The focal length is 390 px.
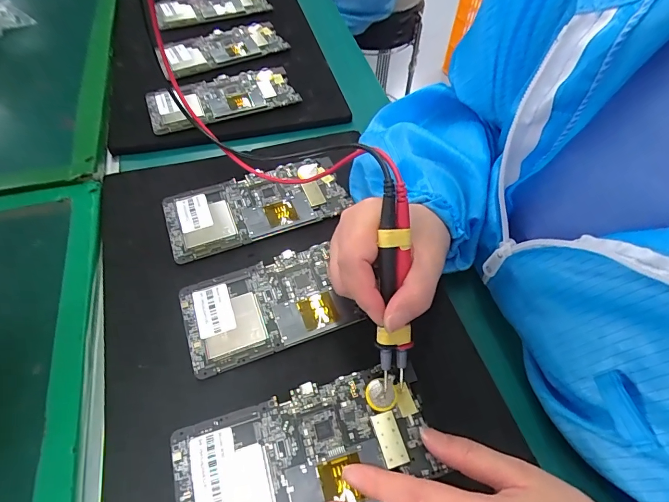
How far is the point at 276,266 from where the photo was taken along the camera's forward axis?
0.306 metres

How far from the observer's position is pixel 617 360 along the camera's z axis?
0.683ft

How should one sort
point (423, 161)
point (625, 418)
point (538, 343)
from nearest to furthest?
1. point (625, 418)
2. point (538, 343)
3. point (423, 161)

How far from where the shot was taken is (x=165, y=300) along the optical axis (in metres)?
0.291

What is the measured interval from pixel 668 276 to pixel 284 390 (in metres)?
0.211

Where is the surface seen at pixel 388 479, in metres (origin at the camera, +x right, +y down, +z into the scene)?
(0.029, 0.123, 0.208)

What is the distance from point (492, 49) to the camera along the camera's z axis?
0.289 m

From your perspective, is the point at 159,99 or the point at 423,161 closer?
the point at 423,161

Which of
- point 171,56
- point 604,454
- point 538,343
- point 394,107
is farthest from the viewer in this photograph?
point 171,56

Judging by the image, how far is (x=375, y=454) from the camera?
0.230 m

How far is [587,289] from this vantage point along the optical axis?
0.214 m

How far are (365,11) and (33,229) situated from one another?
2.972ft

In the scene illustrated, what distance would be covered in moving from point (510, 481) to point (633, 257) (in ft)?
0.436

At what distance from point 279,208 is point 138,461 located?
206mm

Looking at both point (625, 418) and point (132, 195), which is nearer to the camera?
point (625, 418)

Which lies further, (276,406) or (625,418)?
(276,406)

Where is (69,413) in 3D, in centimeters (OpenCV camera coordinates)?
(-16.6, 10.2, 24.2)

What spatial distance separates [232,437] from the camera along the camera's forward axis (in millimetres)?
236

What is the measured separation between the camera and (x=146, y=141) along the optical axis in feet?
1.275

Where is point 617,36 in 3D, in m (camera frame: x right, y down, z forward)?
(0.123, -0.093, 0.167)

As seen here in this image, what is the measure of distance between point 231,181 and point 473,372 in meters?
0.444

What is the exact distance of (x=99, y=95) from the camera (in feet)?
1.399

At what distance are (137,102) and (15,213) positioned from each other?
173 mm
